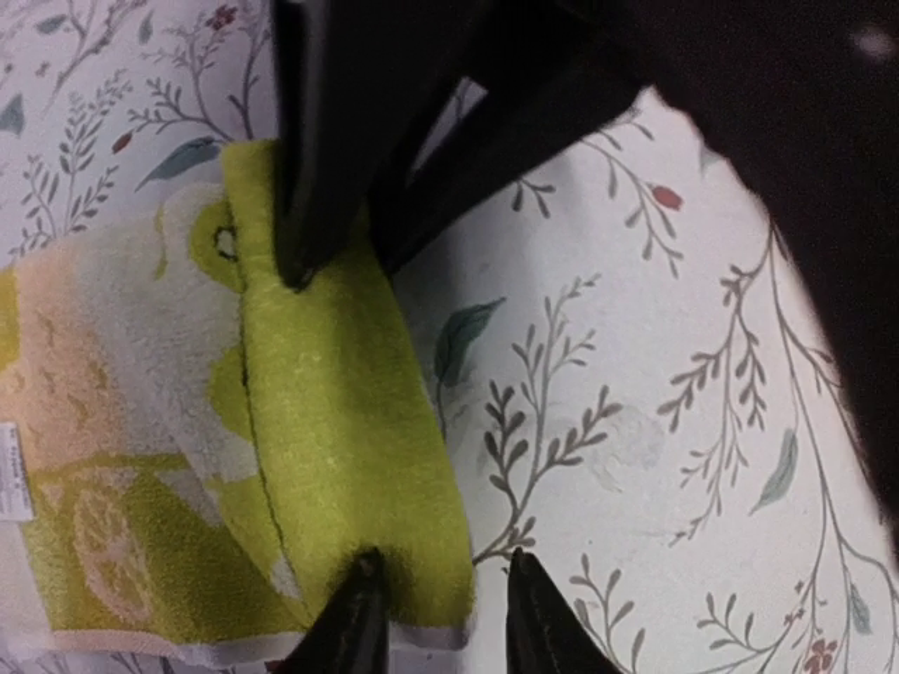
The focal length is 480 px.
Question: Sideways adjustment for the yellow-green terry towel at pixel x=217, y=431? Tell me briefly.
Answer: 2.0 inches left or so.

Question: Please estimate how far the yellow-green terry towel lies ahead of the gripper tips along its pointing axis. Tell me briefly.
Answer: Around 0.6 inches to go.

